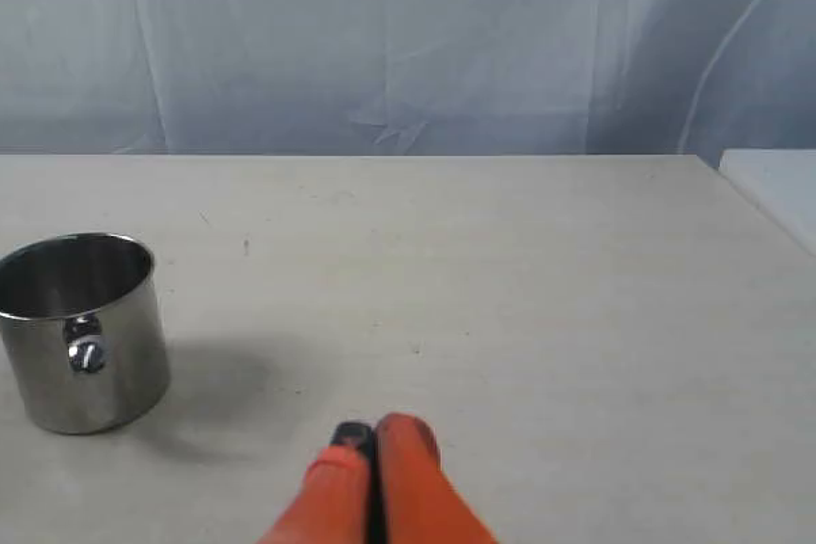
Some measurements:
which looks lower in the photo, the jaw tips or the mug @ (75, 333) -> The jaw tips
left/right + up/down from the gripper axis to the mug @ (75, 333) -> Left: 14.2 cm, down: 5.9 cm
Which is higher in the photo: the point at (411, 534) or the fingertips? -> The fingertips
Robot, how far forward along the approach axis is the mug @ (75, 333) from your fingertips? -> 19.0 cm
